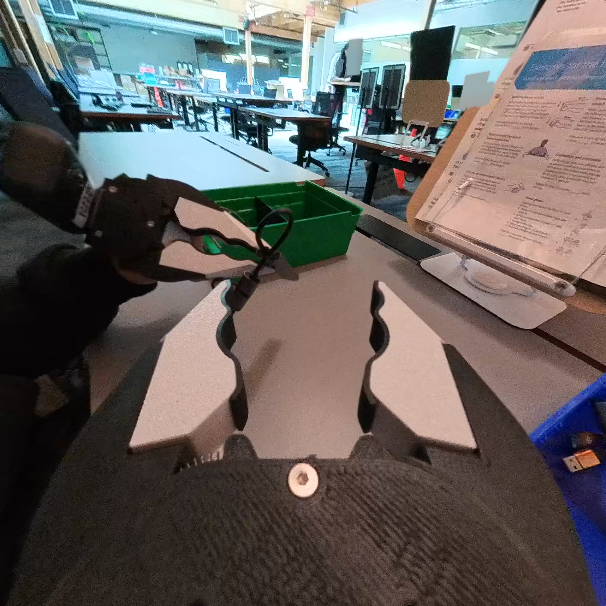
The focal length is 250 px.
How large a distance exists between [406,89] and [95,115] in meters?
2.435

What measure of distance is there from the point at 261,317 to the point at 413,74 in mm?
2113

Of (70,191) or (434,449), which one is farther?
(70,191)

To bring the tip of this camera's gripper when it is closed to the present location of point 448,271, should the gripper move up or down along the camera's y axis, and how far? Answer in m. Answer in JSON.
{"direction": "up", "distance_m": 0.051}

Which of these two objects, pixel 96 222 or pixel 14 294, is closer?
pixel 96 222

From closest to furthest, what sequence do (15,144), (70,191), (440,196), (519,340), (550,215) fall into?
(15,144) → (70,191) → (550,215) → (519,340) → (440,196)

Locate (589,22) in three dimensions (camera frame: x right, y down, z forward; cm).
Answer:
(38.4, -37.6, 34.0)

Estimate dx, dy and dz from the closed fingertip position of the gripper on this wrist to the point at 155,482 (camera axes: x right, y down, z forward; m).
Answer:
(-0.031, 0.051, -0.100)

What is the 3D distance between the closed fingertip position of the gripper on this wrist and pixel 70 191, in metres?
0.164

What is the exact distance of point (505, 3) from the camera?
4546mm

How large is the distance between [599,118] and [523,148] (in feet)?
0.241

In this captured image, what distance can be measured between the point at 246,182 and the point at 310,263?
48.9 centimetres

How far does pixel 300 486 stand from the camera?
0.053m

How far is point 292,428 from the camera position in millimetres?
266

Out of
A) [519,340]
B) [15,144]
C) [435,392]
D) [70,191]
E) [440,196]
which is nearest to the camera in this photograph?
[435,392]

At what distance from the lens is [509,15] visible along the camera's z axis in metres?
4.561

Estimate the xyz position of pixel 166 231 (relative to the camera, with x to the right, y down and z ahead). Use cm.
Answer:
(-12.8, -6.7, 23.9)

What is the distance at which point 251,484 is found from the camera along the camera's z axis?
0.049 metres

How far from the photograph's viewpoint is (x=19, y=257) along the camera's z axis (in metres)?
1.728

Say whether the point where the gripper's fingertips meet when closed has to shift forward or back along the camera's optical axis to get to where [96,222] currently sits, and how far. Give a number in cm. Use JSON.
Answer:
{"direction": "forward", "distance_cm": 6.3}

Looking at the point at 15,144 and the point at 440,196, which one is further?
the point at 440,196

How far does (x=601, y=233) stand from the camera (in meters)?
0.315

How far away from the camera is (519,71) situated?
38.4 centimetres

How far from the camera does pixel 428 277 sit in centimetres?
51.5

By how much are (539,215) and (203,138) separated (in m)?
1.670

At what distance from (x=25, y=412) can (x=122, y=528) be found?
33.7cm

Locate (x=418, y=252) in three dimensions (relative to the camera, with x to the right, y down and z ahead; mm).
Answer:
(272, -118, 595)
